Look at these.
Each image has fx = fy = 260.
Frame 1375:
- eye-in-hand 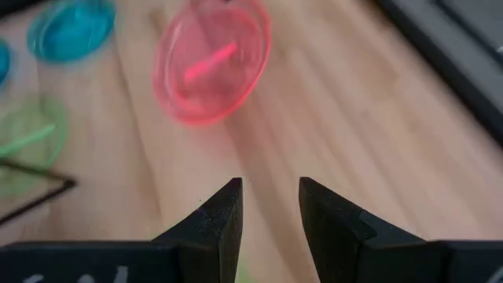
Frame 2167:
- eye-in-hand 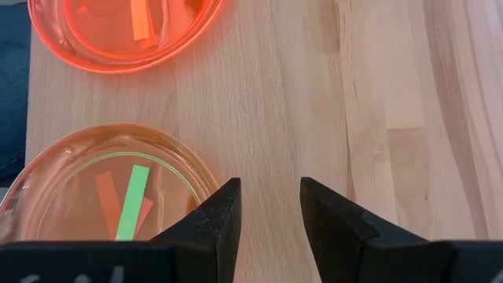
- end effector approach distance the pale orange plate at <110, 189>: 53 millimetres
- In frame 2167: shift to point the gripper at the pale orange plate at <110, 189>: 103 millimetres left, 32 millimetres down
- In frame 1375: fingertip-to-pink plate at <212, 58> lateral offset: 66 millimetres left
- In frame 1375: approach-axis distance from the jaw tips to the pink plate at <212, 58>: 304 millimetres
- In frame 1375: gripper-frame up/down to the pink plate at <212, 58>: 41 millimetres up
